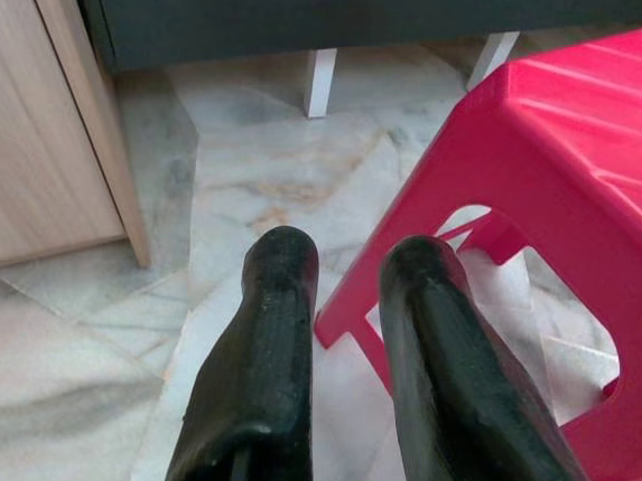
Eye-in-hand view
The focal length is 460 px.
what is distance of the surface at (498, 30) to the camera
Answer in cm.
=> About 78.5 cm
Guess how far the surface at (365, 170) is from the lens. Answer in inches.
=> About 33.9 in
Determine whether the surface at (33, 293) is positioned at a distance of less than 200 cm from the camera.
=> Yes
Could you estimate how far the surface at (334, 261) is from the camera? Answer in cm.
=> About 74.1 cm
